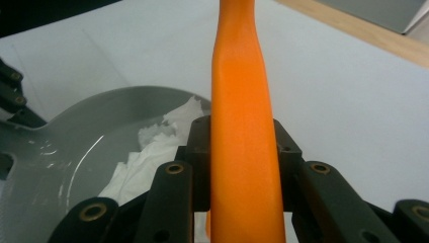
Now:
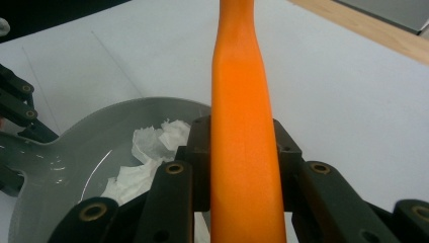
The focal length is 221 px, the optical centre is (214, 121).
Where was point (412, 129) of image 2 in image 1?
[389, 114]
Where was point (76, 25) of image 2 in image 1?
[67, 24]
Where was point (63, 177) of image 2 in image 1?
[53, 161]
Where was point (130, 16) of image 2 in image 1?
[120, 15]
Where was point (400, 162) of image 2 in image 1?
[377, 144]
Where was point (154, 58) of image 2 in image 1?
[144, 53]
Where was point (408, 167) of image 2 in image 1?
[385, 149]
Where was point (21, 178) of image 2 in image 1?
[11, 161]
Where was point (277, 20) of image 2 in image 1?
[263, 18]
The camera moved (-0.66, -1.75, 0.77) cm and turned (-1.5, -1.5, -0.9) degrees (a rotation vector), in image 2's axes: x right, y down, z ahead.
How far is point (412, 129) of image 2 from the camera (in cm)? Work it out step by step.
In image 1: (389, 114)
Lens distortion: small
Corrected for the turn = (389, 114) rotated by (1.5, 1.5, 0.9) degrees = (399, 111)
Parallax in y = 111 - 129 = -18 px
Pixels from centre = 111 - 121 = -10 px
Depth = (focal length * move down - pixels from centre * move ahead) / parallax = (221 * (-1.75) - (-10) * 0.77) / (-18) = (-386.75 - (-7.7)) / (-18) = -379.05 / (-18) = 21.1 cm
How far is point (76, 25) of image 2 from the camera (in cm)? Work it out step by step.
In image 1: (67, 24)
Lens distortion: small
Corrected for the turn = (67, 24) rotated by (1.5, 1.5, 0.9) degrees = (75, 16)
Parallax in y = 16 - 25 = -9 px, too small to triangulate
Estimated depth: about 34.2 cm
